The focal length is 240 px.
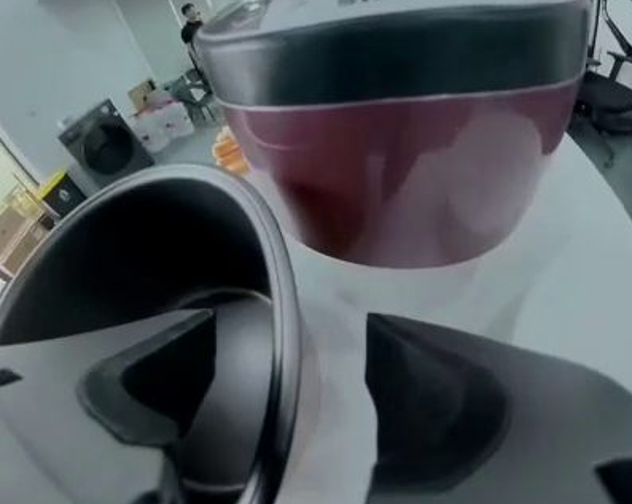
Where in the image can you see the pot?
(152,263)

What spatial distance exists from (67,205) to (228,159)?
2737 millimetres

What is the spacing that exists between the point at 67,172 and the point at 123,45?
7.267ft

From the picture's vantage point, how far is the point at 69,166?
5.367 feet

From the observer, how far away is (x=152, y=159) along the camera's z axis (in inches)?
86.34

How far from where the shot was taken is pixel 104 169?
1.753 meters

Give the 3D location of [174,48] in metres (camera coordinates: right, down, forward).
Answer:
(-2.570, -3.620, 2.919)

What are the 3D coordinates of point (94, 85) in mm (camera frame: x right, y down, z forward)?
(-2816, -1987, 1818)

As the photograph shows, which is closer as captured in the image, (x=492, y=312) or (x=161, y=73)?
(x=492, y=312)

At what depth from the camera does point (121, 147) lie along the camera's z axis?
1832 millimetres

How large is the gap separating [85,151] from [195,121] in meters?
1.883

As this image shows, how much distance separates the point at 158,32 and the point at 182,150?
270.7 cm

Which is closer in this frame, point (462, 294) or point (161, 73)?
point (462, 294)

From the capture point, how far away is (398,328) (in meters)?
0.081

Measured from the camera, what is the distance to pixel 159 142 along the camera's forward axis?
2444 mm

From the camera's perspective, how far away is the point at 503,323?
0.181 meters

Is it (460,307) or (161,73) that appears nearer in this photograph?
(460,307)

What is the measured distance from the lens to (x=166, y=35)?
2.649 m
